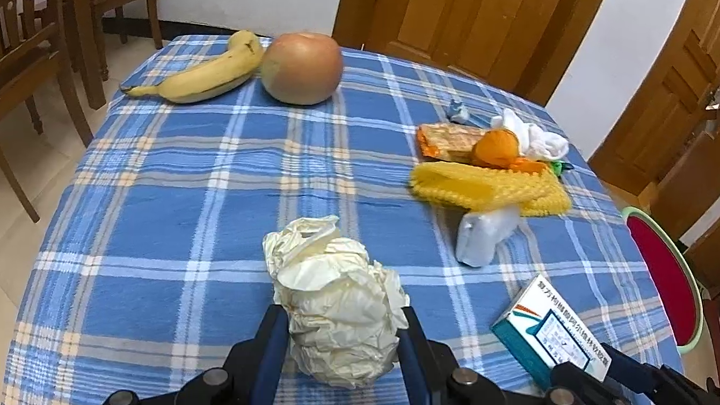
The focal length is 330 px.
**Question:** Give me the width of the white pouch at (344, 304), please.
**Answer:** I'd put it at 4.3 cm.

**Question:** Measure longest side of the white pouch at (344, 304).
**Answer:** 6.6 cm.

**Question:** How far away does the banana sit from the point where this was shot?
**Answer:** Close to 23.8 cm.

**Question:** Please determine how far apart the white pouch at (344, 304) and the banana at (219, 74) are.
**Answer:** Around 22.8 cm, point to point.

